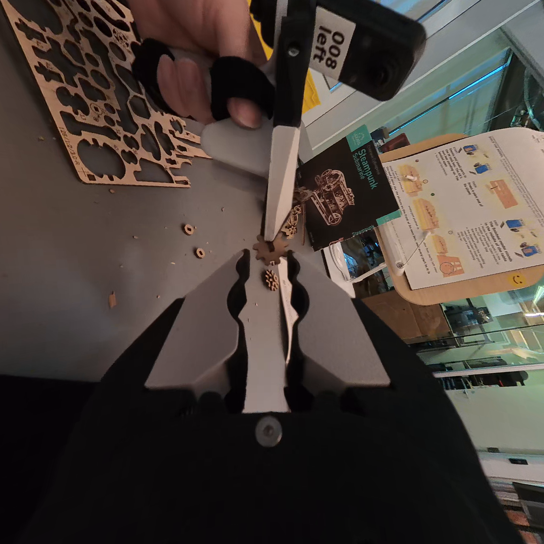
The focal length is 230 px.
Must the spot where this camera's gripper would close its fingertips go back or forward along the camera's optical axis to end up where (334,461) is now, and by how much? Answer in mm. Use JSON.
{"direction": "back", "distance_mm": 107}

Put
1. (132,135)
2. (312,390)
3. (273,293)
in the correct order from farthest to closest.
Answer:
(273,293) → (132,135) → (312,390)

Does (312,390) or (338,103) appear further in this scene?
(338,103)

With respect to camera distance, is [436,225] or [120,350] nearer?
[120,350]

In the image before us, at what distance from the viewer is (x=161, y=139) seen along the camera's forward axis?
222 millimetres

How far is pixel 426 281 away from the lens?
0.416 metres

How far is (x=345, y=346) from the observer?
0.243ft

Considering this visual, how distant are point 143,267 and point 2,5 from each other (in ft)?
0.550

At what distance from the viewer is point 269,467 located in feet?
0.147

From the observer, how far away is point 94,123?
0.539ft

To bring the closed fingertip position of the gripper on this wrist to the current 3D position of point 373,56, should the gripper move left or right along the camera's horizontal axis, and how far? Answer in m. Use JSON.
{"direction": "right", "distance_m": 0.074}

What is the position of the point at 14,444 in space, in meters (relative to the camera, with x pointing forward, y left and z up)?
(0.086, 0.097, -0.065)

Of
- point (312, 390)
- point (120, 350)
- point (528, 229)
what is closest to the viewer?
point (312, 390)

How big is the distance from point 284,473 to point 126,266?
161 millimetres

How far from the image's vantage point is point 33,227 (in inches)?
4.93

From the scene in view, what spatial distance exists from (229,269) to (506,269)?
1.651ft

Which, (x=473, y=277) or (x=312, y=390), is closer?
(x=312, y=390)

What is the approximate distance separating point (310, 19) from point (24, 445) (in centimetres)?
24.3

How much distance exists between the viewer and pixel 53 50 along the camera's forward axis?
0.511ft

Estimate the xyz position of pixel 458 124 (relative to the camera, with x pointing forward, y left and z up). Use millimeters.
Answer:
(3957, -3230, 2552)

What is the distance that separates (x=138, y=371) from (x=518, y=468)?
446.4 centimetres

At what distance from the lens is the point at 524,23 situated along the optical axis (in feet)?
7.271

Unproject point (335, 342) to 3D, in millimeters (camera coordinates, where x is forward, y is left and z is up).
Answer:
(75, -21, -23)

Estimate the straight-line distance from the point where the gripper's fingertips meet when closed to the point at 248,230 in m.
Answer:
0.157

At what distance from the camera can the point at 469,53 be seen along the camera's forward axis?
8.293 ft

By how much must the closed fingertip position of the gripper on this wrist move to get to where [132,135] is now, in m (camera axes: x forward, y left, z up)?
(0.036, 0.114, 0.100)

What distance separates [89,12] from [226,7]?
138 millimetres
